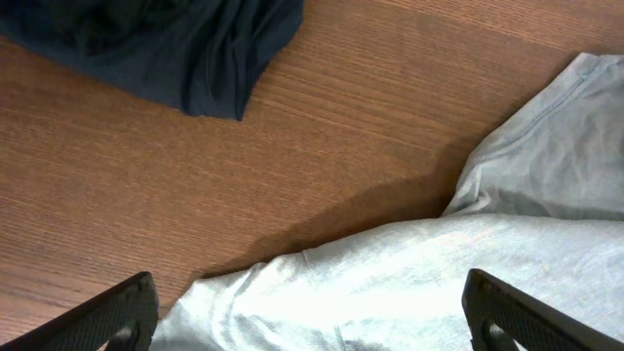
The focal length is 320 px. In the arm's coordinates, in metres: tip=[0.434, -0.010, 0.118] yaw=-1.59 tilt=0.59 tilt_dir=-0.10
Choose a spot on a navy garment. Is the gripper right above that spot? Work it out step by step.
Navy garment: at (182, 52)
Where the gripper would land: (299, 247)
Gap right in the picture ~ -0.075 m
Gap up in the picture ~ 0.122 m
Picture right, in the arm's axes = (cos(yaw), sin(yaw)) = (cos(-1.59), sin(-1.59)) = (-0.019, -1.000)
Picture up, in the arm's axes = (-sin(yaw), cos(yaw)) = (1.000, -0.019)
Move = gap right * picture right + gap up * picture up = -0.075 * (-0.019, -1.000) + 0.122 * (1.000, -0.019) = (0.123, 0.073) m
Goal = tip + move = (0.434, -0.010) + (0.123, 0.073) = (0.557, 0.063) m
Length of the move = sqrt(0.123**2 + 0.073**2) = 0.143 m
Lined up (within 0.02 m)? 0.143 >= 0.02, so no
